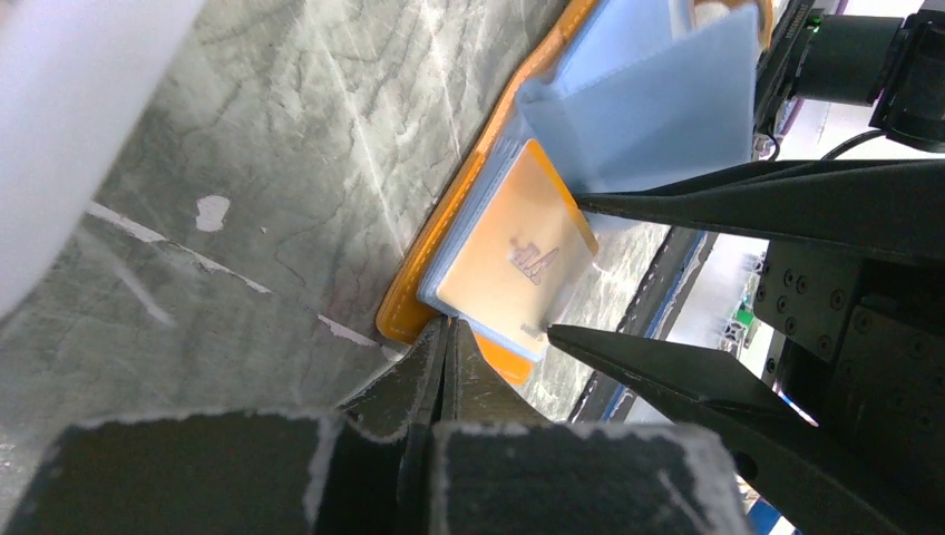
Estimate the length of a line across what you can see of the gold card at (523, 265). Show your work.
Physical size ≈ 5.6 cm
Edges: (482, 333), (568, 192)
Size in the image = sqrt((568 - 482)^2 + (333 - 192)^2) = 165 px
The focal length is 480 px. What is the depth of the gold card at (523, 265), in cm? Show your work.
Depth = focal length * physical size / size in the image = 480 * 5.6 / 165 = 16.3 cm
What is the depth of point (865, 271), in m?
0.14
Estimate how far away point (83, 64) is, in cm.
6.8
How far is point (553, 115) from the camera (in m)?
0.15
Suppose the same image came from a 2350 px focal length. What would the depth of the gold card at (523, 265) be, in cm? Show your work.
Depth = focal length * physical size / size in the image = 2350 * 5.6 / 165 = 79.8 cm
